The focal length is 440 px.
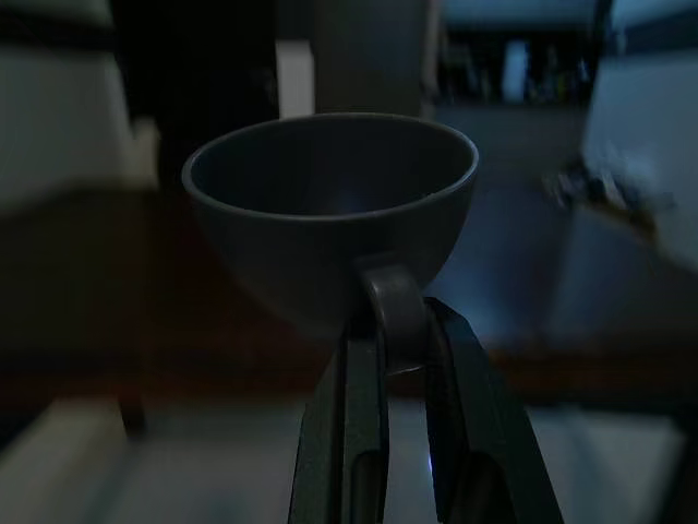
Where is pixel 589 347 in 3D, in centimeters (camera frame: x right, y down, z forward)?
(20.9, 8.0, 38.2)

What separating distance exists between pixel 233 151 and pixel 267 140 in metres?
0.016

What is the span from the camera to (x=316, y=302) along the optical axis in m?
0.113

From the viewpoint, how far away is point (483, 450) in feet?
0.221

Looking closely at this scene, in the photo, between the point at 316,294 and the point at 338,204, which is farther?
the point at 338,204

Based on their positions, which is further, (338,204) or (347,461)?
(338,204)

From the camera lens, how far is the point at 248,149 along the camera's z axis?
158mm

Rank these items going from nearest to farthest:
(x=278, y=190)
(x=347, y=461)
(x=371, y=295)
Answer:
(x=347, y=461) < (x=371, y=295) < (x=278, y=190)

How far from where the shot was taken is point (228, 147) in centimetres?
14.9

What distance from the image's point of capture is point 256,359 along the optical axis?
372 mm

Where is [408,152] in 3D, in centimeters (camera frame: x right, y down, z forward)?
(2.2, -3.9, 16.4)

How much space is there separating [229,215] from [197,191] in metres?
0.016

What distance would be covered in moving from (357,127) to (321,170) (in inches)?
0.87

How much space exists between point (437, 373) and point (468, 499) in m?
0.022

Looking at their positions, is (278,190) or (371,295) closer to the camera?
(371,295)

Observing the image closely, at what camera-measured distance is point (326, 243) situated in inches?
3.87

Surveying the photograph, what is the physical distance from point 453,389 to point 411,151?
4.15 inches

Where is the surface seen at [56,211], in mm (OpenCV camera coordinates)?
(-567, -86, 849)

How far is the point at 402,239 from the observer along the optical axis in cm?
10.5

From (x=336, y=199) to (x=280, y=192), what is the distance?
0.075 ft

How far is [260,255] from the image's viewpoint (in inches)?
4.17

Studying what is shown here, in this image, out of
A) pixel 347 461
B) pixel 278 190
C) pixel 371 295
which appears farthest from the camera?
pixel 278 190

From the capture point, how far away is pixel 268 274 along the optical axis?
110 millimetres
